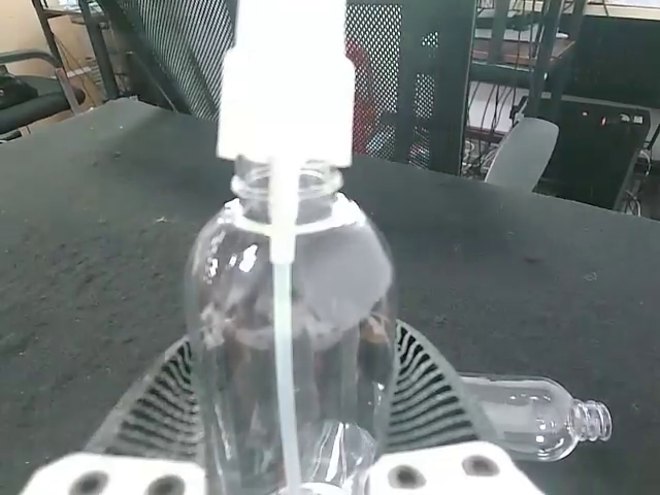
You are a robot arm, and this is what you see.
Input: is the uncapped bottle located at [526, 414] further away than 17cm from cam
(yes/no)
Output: yes
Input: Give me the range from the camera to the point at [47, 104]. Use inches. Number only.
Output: 71.4
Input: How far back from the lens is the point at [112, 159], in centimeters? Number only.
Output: 60.7
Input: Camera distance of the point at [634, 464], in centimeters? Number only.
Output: 25.0
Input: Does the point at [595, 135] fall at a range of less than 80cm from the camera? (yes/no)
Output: no
